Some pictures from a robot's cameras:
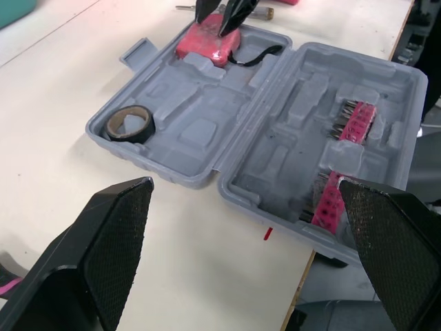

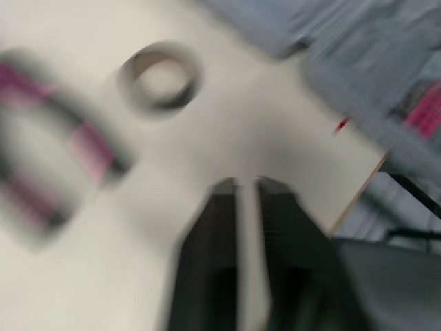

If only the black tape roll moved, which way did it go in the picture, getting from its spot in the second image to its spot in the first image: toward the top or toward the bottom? toward the bottom
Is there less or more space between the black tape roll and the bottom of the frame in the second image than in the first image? more
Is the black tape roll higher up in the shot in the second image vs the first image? yes
